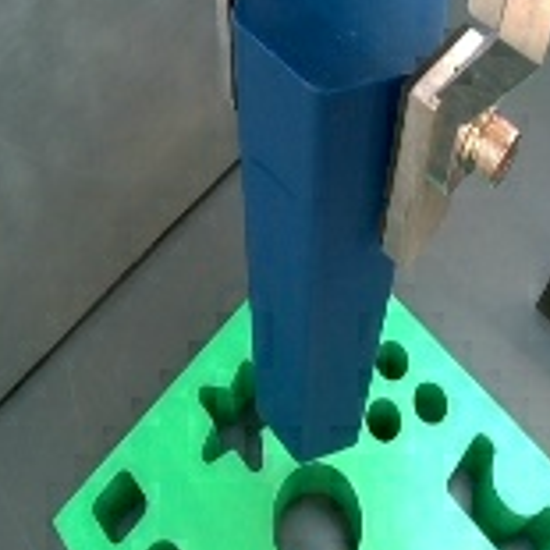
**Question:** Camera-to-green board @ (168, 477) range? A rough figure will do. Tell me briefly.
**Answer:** 342 millimetres.

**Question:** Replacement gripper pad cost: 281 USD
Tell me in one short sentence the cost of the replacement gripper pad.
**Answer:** The replacement gripper pad costs 281 USD.

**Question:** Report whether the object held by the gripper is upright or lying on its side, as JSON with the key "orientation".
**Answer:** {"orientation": "upright"}

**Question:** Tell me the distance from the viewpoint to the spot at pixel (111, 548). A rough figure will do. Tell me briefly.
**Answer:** Maybe 327 millimetres.

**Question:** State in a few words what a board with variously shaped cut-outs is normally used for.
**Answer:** Fitting matching shapes into holes

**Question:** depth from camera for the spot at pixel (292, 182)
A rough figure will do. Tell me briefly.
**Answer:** Depth: 138 millimetres.

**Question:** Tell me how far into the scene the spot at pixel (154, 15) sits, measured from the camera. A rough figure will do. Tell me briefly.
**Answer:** Close to 441 millimetres.

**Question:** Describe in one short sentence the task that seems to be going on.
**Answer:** A robot gripper seems to be holding a blue object over a board with shaped holes, perhaps to insert it.

